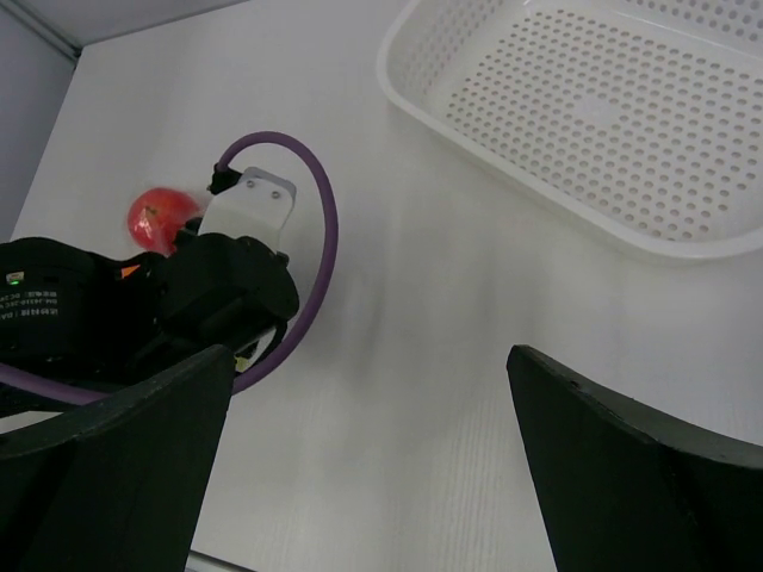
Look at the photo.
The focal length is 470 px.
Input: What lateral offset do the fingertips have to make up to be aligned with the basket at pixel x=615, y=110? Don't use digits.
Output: Right eight inches.
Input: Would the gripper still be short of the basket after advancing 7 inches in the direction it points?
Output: Yes.
